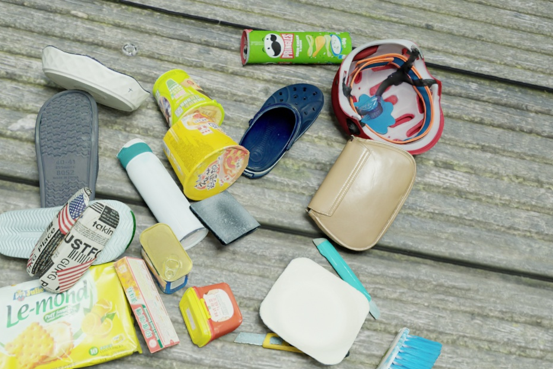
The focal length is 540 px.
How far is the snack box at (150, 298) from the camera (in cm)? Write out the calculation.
Edges: (126, 256), (165, 347)
Real span ~ 16.1 cm
Span in the image = sqrt((165 - 126)**2 + (347 - 256)**2) = 99 px
Depth = focal length * real span / span in the image = 540 * 16.1 / 99 = 87.8 cm
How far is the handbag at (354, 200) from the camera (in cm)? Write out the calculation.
Edges: (393, 146), (333, 241)
Real span ~ 20.8 cm
Span in the image = sqrt((393 - 333)**2 + (241 - 146)**2) = 112 px
Depth = focal length * real span / span in the image = 540 * 20.8 / 112 = 100.3 cm
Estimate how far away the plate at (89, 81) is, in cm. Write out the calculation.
Edges: (42, 53), (148, 98)
Real span ~ 21.3 cm
Span in the image = sqrt((148 - 42)**2 + (98 - 53)**2) = 115 px
Depth = focal length * real span / span in the image = 540 * 21.3 / 115 = 100.0 cm
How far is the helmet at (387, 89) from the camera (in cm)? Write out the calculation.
Edges: (409, 40), (410, 153)
Real span ~ 22.7 cm
Span in the image = sqrt((410 - 409)**2 + (153 - 40)**2) = 113 px
Depth = focal length * real span / span in the image = 540 * 22.7 / 113 = 108.5 cm
